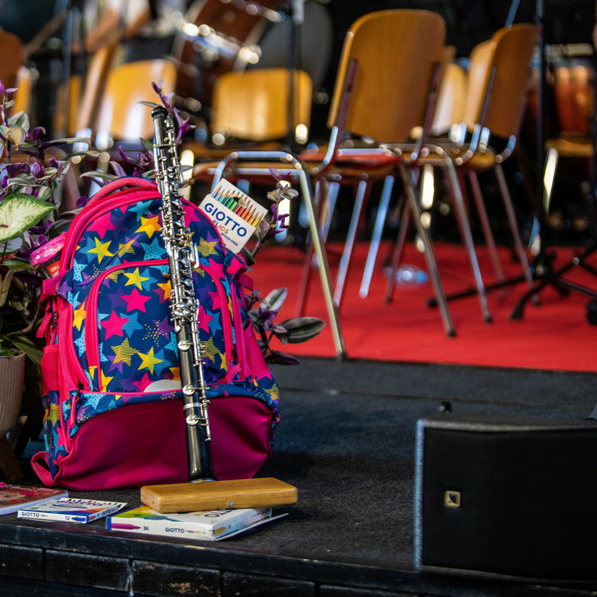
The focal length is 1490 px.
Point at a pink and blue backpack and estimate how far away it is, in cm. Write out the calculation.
Location: (140, 352)
Opposite edges: (119, 178), (163, 480)
Size in pixels = √((163 − 119)² + (480 − 178)²) = 305 px
Physical size ≈ 44.3 cm
Distance = focal length × physical size ÷ size in pixels = 1490 × 44.3 ÷ 305 = 216.4 cm
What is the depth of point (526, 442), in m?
1.745
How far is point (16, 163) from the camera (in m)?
2.345
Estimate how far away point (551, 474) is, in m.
1.740
